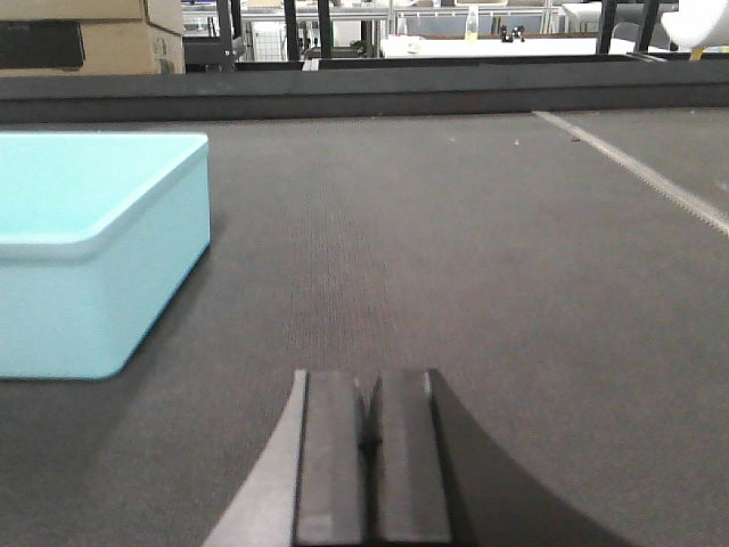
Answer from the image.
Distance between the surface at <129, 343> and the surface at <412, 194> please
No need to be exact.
about 360 millimeters

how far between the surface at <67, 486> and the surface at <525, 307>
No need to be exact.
about 305 millimeters

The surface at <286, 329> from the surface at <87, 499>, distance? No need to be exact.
about 160 millimeters

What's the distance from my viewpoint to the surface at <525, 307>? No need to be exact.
about 411 millimeters

